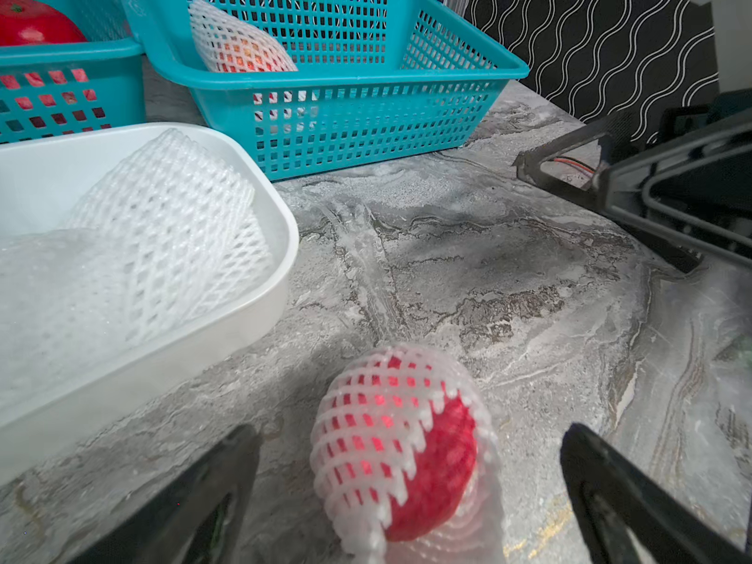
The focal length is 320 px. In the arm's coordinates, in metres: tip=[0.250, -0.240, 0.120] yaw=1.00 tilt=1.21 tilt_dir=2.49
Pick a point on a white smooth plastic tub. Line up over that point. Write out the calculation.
White smooth plastic tub: pixel (77, 157)
Where the gripper would land: (369, 502)
Offset right in the image ≈ -0.210 m
Offset up in the image ≈ 0.157 m
Image right, in the arm's axes = (cos(yaw), sin(yaw)) = (cos(1.00), sin(1.00)) = (0.540, 0.841)
Image up, in the arm's axes = (-sin(yaw), cos(yaw)) = (-0.841, 0.540)
Move = offset right · image right + offset up · image up = -0.210 · (0.540, 0.841) + 0.157 · (-0.841, 0.540) = (-0.245, -0.092) m
Goal = tip + move = (0.250, -0.240) + (-0.245, -0.092) = (0.005, -0.332) m
Length of the move = √((-0.245)² + (-0.092)²) = 0.262 m
Lined up before the move (within 0.02 m)? 0.262 ≥ 0.02, so no
